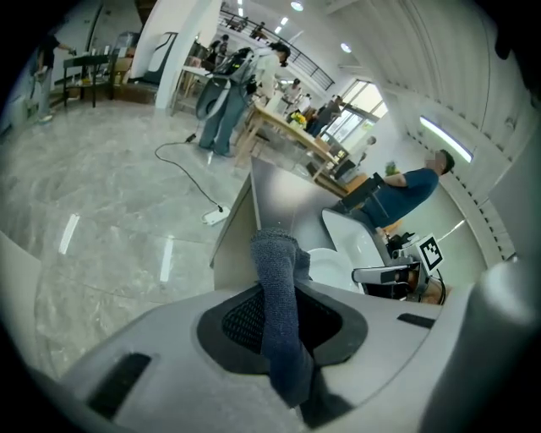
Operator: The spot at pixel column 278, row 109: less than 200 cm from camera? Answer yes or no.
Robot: no
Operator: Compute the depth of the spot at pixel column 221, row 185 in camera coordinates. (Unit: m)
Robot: approx. 1.217 m
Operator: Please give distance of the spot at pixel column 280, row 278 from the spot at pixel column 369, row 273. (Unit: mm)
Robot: approx. 201 mm
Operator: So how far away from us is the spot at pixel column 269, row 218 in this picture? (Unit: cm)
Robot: approx. 20.2 cm
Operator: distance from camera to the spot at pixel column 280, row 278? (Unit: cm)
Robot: approx. 7.8 cm
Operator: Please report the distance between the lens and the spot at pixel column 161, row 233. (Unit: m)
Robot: approx. 0.685 m
